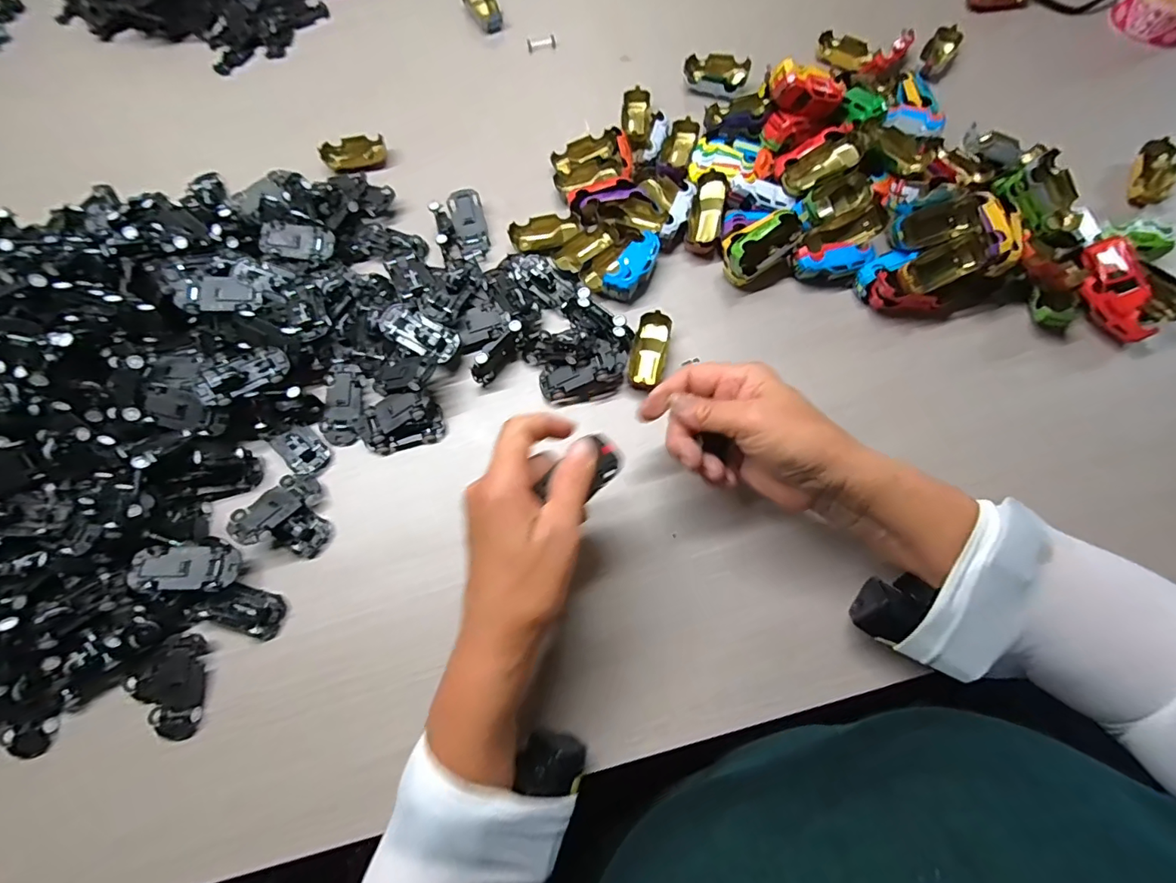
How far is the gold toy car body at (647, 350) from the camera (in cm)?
41.5
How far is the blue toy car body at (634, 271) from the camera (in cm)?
42.9
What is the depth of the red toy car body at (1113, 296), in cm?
38.7
